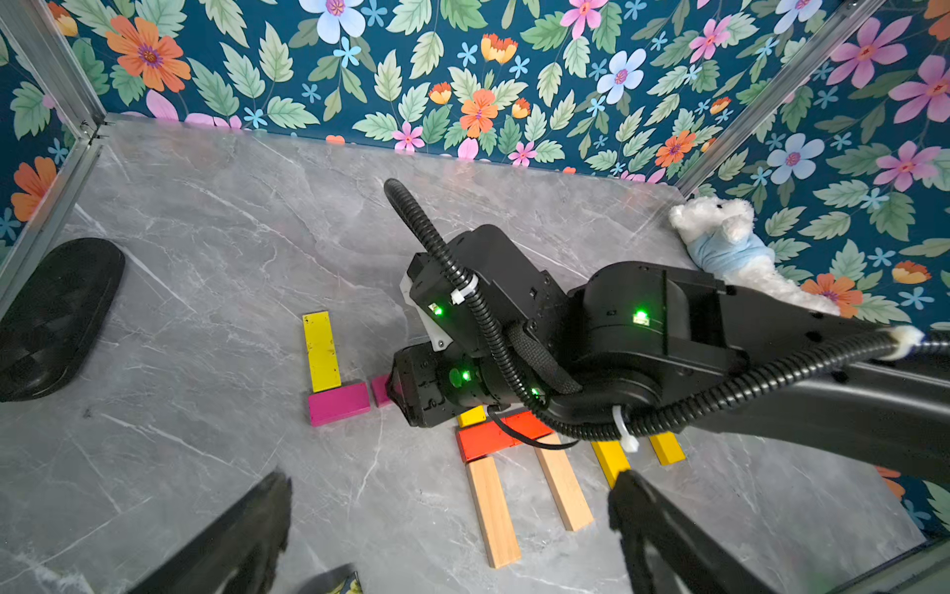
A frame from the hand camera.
Question: Report fingertip-to-yellow bar located at column 321, row 351 range. Round it.
Answer: 32 centimetres.

